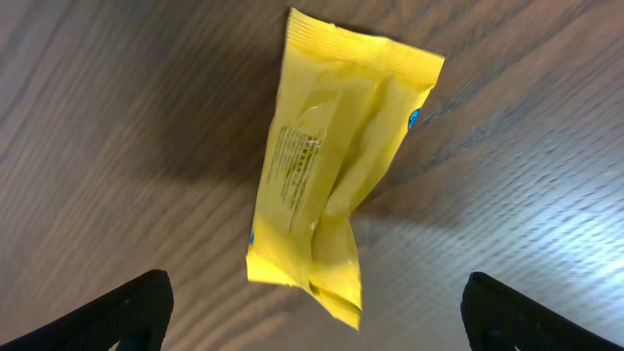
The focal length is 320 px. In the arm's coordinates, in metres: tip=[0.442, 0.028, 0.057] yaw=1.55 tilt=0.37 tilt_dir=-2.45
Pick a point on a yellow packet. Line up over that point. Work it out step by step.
Yellow packet: at (358, 81)
Where the gripper would land: (335, 238)
Error right in the picture: about 0.007 m
Error up in the picture: about 0.064 m
Picture right, in the arm's axes = (cos(yaw), sin(yaw)) = (cos(1.55), sin(1.55)) = (0.021, 1.000)
Picture up, in the arm's axes = (-sin(yaw), cos(yaw)) = (-1.000, 0.021)
Move = error right * picture right + error up * picture up = 0.007 * (0.021, 1.000) + 0.064 * (-1.000, 0.021) = (-0.064, 0.008) m
Target = tip + move = (0.442, 0.028) + (-0.064, 0.008) = (0.378, 0.036) m
Length of the move = sqrt((-0.064)^2 + 0.008^2) = 0.064 m
Lined up to begin with (within 0.02 m)? 0.064 >= 0.02, so no
